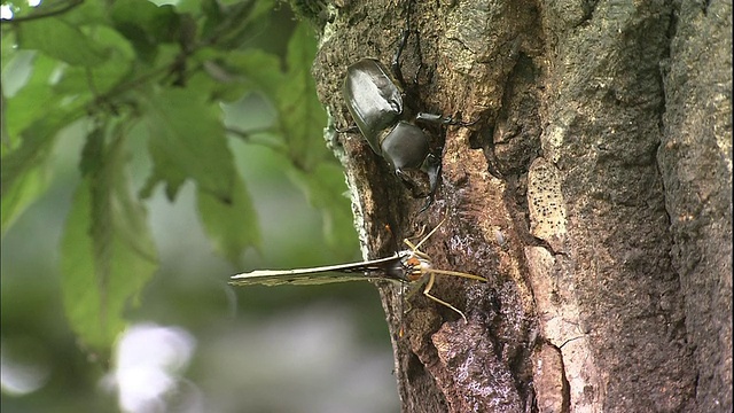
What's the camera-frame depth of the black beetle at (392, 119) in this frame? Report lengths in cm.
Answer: 38.3 cm.
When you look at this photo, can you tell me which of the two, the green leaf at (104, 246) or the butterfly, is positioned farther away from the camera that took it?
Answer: The green leaf.
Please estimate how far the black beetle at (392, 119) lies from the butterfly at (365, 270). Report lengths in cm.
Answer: 5.9 cm.
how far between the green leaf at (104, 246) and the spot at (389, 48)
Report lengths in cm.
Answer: 21.0 cm.
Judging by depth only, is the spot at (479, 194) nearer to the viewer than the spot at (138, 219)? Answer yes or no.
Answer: Yes.
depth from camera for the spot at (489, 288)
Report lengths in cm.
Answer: 34.0 cm.
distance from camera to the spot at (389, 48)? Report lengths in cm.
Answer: 35.8 cm.
